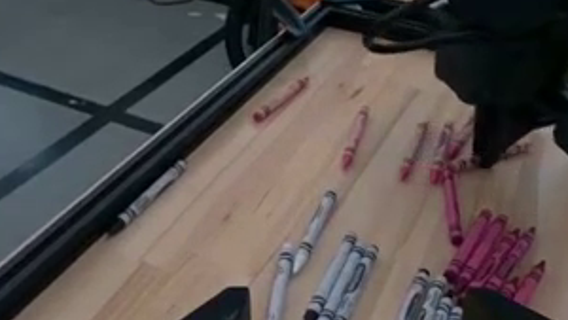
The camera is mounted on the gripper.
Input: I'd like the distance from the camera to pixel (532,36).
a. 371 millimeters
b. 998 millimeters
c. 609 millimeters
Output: a
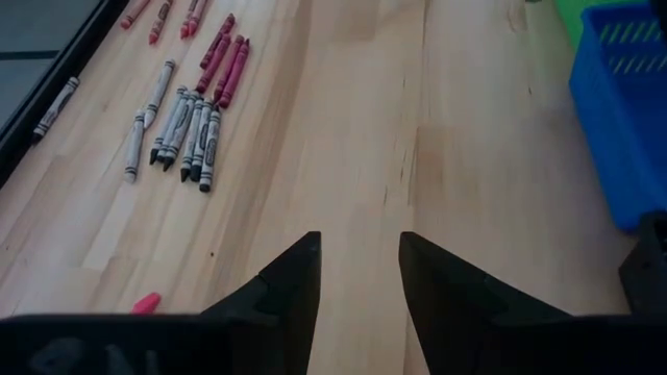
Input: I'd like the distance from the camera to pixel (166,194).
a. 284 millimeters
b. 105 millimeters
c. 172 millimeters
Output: a
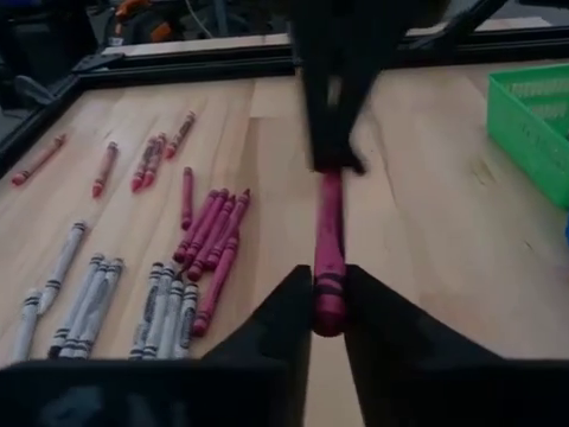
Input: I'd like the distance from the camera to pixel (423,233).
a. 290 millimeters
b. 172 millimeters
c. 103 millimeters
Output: a
